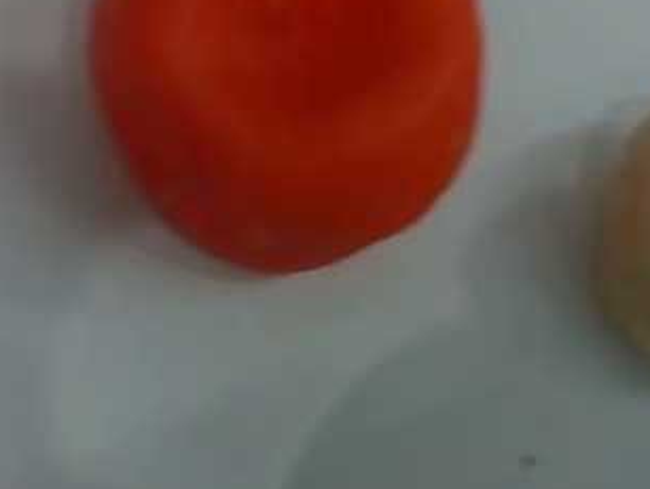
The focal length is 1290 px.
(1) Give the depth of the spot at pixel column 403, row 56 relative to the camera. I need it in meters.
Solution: 0.248 meters
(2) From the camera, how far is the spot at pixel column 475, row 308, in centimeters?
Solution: 29.6 centimeters
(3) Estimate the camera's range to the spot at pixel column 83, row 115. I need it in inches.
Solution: 11.1 inches
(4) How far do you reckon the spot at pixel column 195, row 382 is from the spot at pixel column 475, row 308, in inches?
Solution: 2.7 inches
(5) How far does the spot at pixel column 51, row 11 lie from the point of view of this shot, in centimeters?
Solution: 28.9 centimeters
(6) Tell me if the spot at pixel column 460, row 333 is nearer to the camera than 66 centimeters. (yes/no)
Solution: Yes
